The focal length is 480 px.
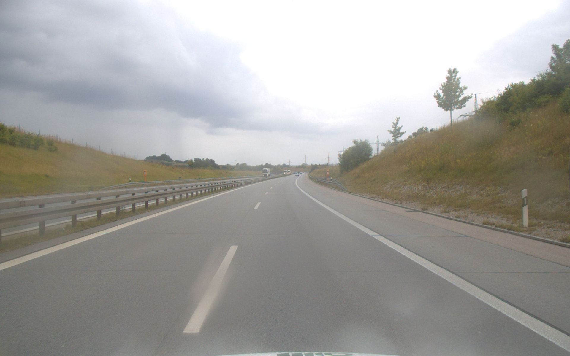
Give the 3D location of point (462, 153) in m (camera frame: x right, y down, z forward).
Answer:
(11.34, -1.37, 31.46)

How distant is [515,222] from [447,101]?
124ft

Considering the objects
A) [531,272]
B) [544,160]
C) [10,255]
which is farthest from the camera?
[544,160]

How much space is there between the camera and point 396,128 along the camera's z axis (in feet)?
209

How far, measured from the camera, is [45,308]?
18.1 feet

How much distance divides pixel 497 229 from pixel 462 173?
13.0m

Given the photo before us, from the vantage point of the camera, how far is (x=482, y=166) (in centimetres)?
2547

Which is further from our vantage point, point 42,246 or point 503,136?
point 503,136

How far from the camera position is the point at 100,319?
510cm

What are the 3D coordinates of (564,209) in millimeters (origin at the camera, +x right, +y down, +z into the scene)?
(8230, 995, 14354)

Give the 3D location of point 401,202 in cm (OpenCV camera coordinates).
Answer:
(627, 146, 2686)

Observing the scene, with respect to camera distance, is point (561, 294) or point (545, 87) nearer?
point (561, 294)

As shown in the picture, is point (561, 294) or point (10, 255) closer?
point (561, 294)

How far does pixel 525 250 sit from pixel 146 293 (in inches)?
321

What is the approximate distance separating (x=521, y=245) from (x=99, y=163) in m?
72.7

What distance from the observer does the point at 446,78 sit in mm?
50835

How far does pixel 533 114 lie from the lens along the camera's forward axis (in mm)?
30523

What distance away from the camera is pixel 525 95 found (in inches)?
1350

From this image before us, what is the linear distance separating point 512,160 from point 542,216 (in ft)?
26.6

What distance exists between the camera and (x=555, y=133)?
2218 centimetres

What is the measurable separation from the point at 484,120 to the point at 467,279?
37701mm

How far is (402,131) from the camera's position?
6331 centimetres

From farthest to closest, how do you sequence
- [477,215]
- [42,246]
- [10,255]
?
[477,215]
[42,246]
[10,255]
